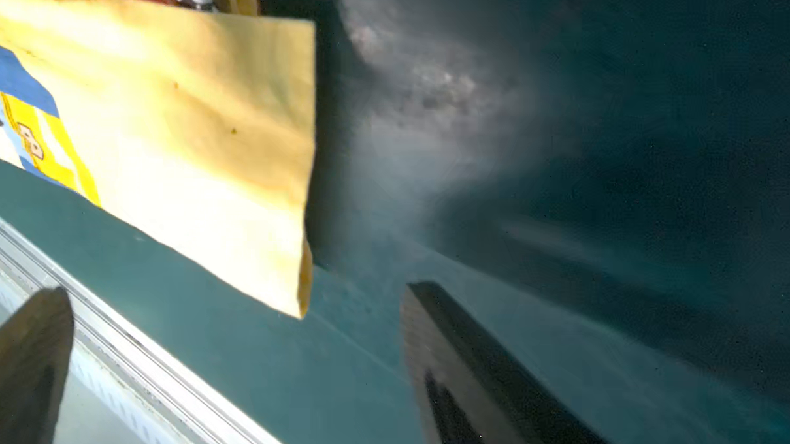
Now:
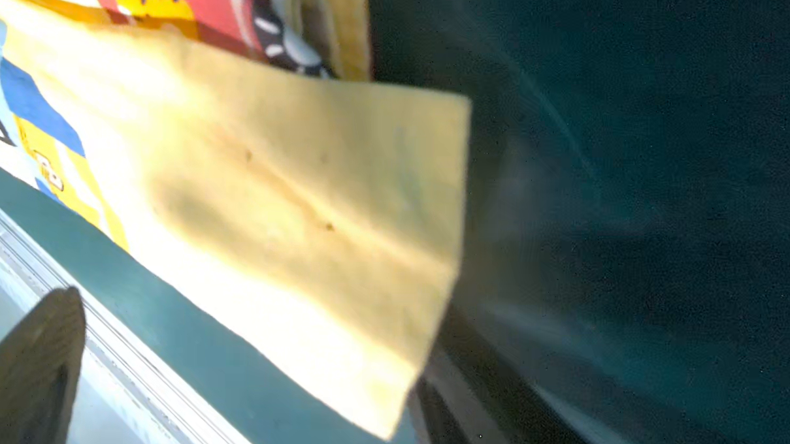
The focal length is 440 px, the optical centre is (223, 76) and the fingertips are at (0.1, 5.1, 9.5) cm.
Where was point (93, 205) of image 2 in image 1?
[68, 165]
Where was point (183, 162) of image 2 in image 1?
[130, 102]
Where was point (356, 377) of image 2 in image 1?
[266, 251]
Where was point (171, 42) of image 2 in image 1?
[113, 0]
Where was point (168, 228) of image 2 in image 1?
[127, 162]
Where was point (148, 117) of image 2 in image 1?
[103, 69]
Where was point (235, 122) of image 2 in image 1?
[162, 58]
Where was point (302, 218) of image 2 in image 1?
[215, 127]
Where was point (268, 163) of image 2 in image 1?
[188, 88]
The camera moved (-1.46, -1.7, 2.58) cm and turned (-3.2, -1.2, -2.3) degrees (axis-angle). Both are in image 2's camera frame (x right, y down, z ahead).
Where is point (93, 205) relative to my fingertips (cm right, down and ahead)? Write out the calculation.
Match in image 1: (68, 165)
Lens distortion: small
Corrected for the turn = (68, 165) rotated by (3.2, 1.2, 2.3) degrees = (77, 133)
Parallax in y = 133 - 205 = -72 px
Pixels from centre = 133 - 76 = 57 px
Depth = (focal length * move down - pixels from centre * move ahead) / parallax = (440 * (-1.7) - 57 * 2.58) / (-72) = (-748 - 147.06) / (-72) = -895.06 / (-72) = 12.4 cm
Right of the camera ≈ -3.7 cm
Down from the camera ≈ 3.4 cm
Offset = (right, down, depth) - fingertips = (-3.7, 3.4, 12.4) - (0.1, 5.1, 9.5) = (-3.8, -1.7, 2.9) cm
Between the fingers? no
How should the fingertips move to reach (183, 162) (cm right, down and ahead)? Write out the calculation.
Match in image 1: (130, 102)
Lens distortion: small
Corrected for the turn = (130, 102) rotated by (3.2, 1.2, 2.3) degrees = (139, 74)
Parallax in y = 74 - 162 = -88 px
Pixels from centre = 74 - 76 = -2 px
Depth = (focal length * move down - pixels from centre * move ahead) / parallax = (440 * (-1.7) - (-2) * 2.58) / (-88) = (-748 - (-5.16)) / (-88) = -742.84 / (-88) = 8.4 cm
Right of the camera ≈ -0.8 cm
Down from the camera ≈ 1.5 cm
Offset = (right, down, depth) - fingertips = (-0.8, 1.5, 8.4) - (0.1, 5.1, 9.5) = (-0.9, -3.6, -1.1) cm
Between the fingers? no
